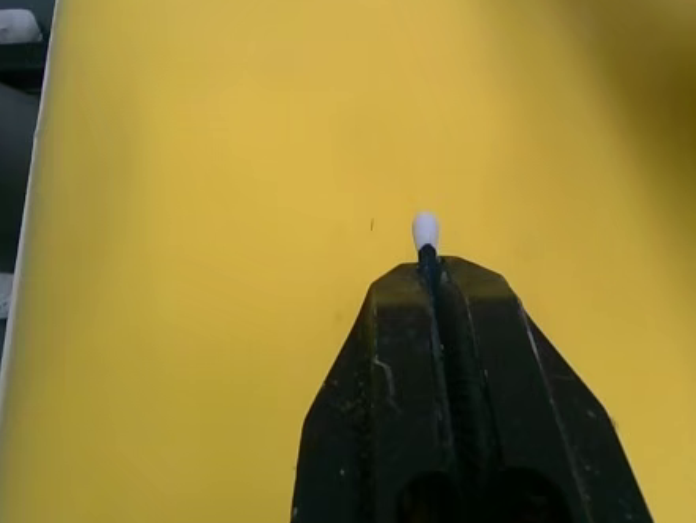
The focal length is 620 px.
Where along the depth axis is the unlit match at (425,231), counting from the camera? Round it.
11 centimeters

From this vantage point, how far off is the point at (540,263)? Round it.
13 centimeters

Work out which of the point at (550,443) and the point at (139,277) is closer to the camera.
the point at (550,443)

If I'm looking through this camera, how far away is the point at (35,185)? Round it.
13 centimeters

Compare the point at (562,444) with the point at (18,35): which one is closer to the camera?
the point at (562,444)

